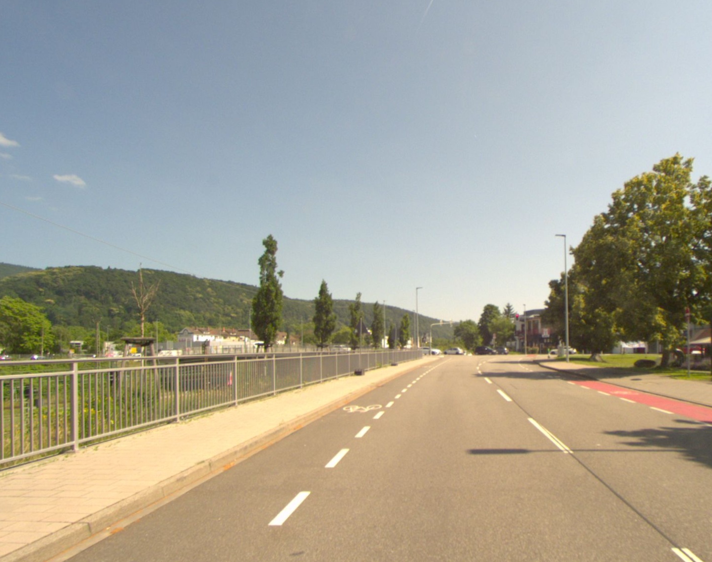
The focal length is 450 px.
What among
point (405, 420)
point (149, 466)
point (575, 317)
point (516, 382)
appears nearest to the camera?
point (149, 466)

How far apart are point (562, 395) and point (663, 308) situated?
11518 millimetres

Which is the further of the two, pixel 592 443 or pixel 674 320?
pixel 674 320

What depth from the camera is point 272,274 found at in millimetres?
18514

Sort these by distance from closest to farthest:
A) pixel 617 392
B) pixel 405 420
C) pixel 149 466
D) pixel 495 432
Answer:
1. pixel 149 466
2. pixel 495 432
3. pixel 405 420
4. pixel 617 392

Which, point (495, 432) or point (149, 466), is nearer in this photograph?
point (149, 466)

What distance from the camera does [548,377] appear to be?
20910 mm

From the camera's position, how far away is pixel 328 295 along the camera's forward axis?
25566mm

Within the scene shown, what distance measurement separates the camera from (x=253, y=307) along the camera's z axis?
18180mm

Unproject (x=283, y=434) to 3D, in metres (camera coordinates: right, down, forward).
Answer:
(-1.35, 2.95, 8.59)

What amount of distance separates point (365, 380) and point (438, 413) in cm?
1035

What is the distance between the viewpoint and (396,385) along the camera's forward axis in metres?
19.5

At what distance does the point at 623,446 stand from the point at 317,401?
885 centimetres

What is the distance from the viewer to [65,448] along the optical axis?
6893 mm

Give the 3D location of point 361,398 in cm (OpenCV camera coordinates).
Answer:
(23, 400, 1514)

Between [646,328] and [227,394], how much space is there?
1743cm

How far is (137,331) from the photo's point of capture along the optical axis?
11354mm

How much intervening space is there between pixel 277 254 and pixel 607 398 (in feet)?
44.0

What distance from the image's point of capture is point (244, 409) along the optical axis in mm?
11933

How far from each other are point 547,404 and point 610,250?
14.1 metres

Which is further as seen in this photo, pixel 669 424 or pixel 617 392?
pixel 617 392

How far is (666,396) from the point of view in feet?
40.4

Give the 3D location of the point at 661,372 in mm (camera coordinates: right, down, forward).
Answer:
(14602, 4267, 19240)
